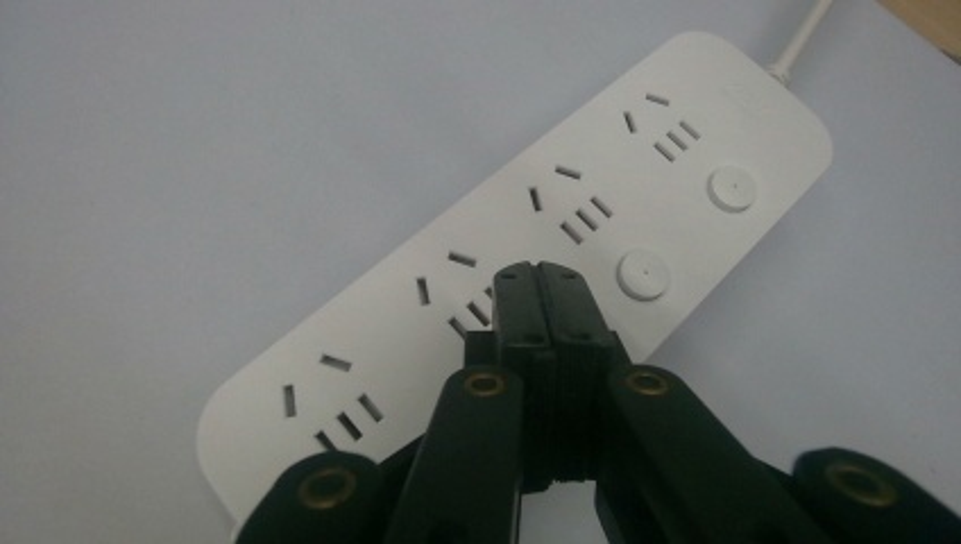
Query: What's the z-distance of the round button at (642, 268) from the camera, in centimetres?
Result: 13.5 cm
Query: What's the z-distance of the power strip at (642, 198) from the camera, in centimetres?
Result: 14.3 cm
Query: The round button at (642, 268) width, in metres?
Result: 0.014 m
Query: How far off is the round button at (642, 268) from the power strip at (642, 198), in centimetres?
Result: 2.2 cm
